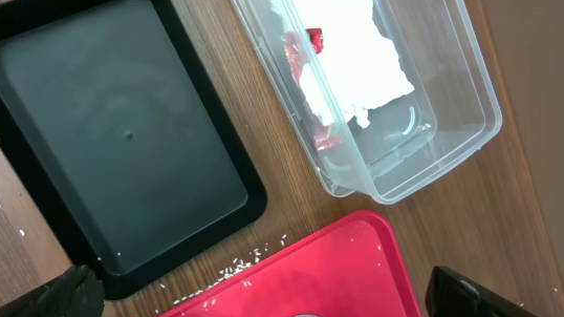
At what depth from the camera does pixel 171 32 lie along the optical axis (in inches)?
13.87

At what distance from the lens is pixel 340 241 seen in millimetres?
426

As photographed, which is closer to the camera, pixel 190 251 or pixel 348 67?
pixel 190 251

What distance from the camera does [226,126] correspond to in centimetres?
36.9

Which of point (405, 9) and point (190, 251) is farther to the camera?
point (405, 9)

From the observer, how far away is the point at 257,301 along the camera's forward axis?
15.18 inches

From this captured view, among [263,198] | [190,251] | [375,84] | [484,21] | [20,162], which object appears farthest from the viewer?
[484,21]

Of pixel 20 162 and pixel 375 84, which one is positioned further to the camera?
pixel 375 84

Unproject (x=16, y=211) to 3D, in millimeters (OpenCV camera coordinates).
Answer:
(-248, 49, 301)

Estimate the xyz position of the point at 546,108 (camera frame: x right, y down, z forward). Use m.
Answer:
(0.429, -0.081, 0.571)

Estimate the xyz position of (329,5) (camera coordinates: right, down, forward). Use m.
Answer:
(0.055, -0.177, 0.399)

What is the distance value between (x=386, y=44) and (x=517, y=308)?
16.01 inches

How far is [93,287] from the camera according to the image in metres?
0.090

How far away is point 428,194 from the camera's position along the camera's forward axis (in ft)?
1.576

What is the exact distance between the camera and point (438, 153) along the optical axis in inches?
15.75

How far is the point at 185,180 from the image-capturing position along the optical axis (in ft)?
1.174

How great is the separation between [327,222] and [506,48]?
39.7cm

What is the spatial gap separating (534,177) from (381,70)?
0.341 m

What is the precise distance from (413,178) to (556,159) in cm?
39.9

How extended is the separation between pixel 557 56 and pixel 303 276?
1.821 ft

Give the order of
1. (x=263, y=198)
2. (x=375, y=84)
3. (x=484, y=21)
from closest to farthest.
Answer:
(x=263, y=198) < (x=375, y=84) < (x=484, y=21)

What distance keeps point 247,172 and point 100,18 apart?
0.216 m

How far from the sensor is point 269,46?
386 millimetres
